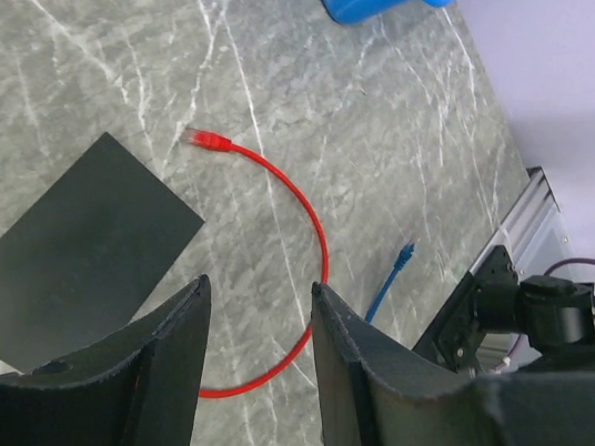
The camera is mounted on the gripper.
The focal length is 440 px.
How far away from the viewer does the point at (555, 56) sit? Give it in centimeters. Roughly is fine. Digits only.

63

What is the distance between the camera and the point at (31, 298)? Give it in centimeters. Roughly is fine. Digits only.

27

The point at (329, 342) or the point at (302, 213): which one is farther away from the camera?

point at (302, 213)

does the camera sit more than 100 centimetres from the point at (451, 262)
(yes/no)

no

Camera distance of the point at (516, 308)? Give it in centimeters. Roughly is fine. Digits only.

52

